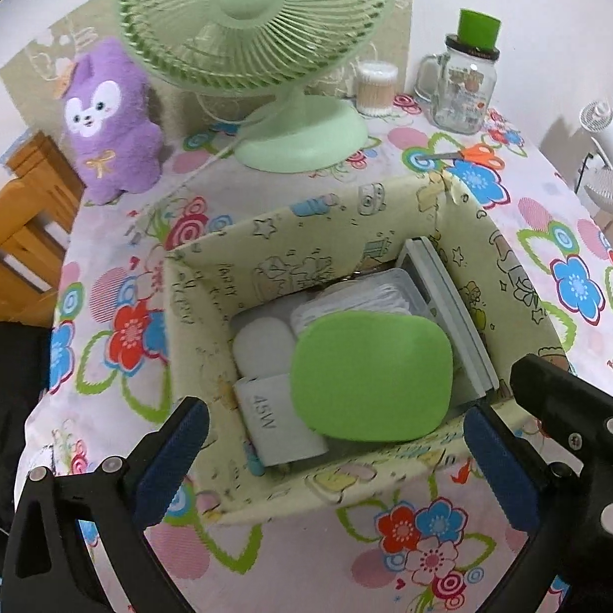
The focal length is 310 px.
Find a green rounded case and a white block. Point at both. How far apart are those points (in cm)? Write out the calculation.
Green rounded case: at (371, 376), depth ≈ 16.8 cm
White block: at (277, 423), depth ≈ 17.6 cm
Gap across the image ≈ 6.4 cm
Depth gap = 17.6 - 16.8 = 0.8 cm
Total distance = √(gap across the image² + depth gap²) = √(6.4² + 0.8²) = 6.4 cm
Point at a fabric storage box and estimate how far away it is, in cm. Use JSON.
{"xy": [212, 284], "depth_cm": 19.7}
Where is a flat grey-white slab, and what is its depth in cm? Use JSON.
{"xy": [451, 313], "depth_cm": 19.6}
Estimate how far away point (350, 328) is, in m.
0.17
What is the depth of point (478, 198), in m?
0.31
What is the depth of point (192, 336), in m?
0.16
